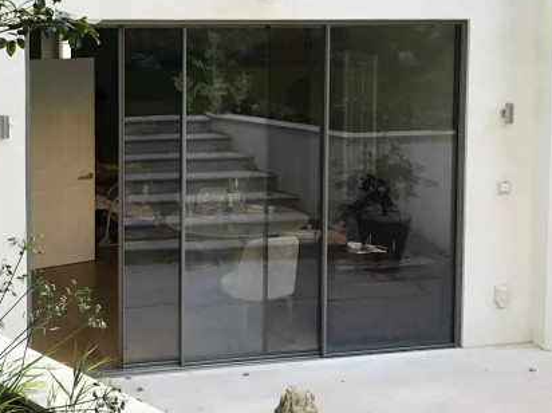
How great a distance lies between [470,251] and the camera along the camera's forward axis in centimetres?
920

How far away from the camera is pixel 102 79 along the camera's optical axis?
8.43 meters

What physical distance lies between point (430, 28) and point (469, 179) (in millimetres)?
1356

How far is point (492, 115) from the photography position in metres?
9.03

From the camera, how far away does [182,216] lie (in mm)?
8575

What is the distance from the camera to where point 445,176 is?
30.1 feet

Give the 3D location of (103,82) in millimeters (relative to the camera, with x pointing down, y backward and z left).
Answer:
(-1015, -8430, 1410)

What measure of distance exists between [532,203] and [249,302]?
267cm

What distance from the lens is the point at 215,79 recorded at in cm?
842

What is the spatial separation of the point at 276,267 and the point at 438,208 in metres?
1.55

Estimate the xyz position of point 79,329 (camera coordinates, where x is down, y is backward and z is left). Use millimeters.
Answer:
(982, -8549, 1590)

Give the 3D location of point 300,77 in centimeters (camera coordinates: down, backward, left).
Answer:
(-109, -867, -21)

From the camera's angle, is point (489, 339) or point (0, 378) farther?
point (489, 339)

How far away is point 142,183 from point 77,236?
2.03 meters

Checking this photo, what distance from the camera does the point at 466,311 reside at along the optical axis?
929cm

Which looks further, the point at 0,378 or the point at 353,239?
the point at 353,239

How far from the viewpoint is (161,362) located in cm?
880

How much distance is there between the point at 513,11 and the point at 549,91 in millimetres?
765

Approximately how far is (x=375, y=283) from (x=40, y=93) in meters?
3.57

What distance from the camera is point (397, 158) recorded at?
907cm
